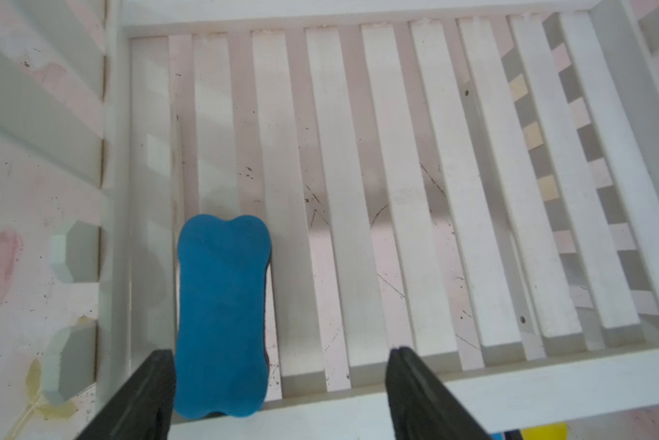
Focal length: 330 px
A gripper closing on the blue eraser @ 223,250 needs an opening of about 32 millimetres.
